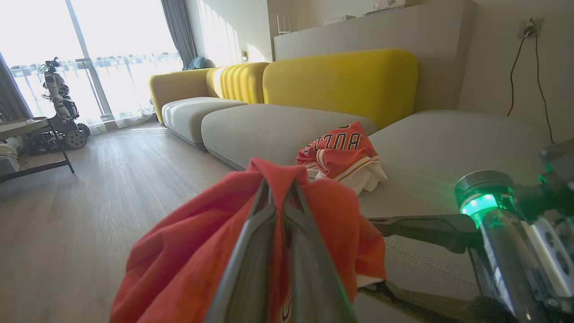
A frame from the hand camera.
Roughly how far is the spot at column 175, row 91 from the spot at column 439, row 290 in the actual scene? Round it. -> 3.0 metres
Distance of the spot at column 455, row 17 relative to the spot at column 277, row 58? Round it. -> 1.4 metres
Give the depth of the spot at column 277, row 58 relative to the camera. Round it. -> 2.1 metres
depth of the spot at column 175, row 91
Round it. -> 2.7 metres
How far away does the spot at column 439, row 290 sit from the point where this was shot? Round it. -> 0.3 metres
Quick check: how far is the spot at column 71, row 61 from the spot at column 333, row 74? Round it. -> 3.5 metres
